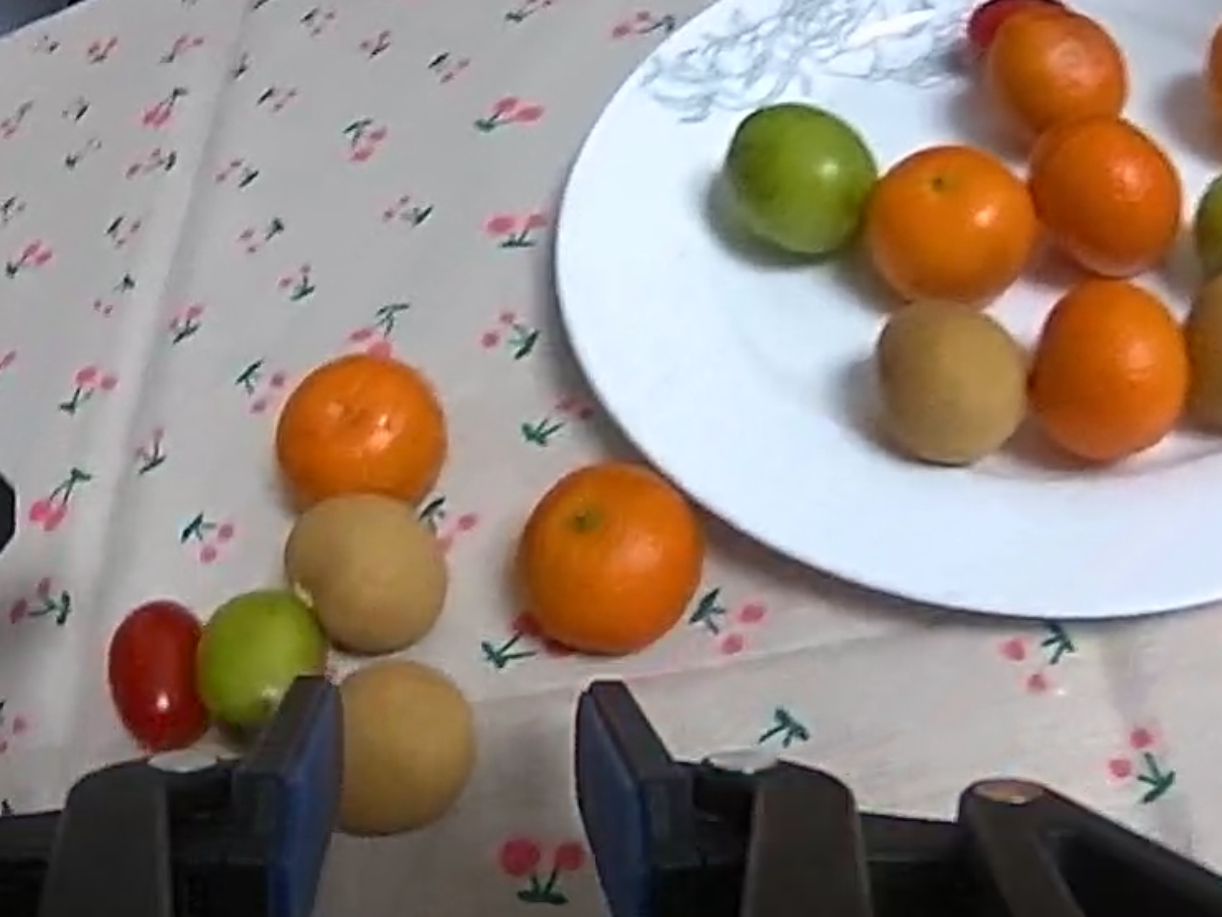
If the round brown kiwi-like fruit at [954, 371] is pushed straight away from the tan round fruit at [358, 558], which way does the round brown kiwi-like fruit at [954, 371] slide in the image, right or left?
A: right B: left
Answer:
A
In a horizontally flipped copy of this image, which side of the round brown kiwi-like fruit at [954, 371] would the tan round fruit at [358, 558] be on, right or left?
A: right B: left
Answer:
A
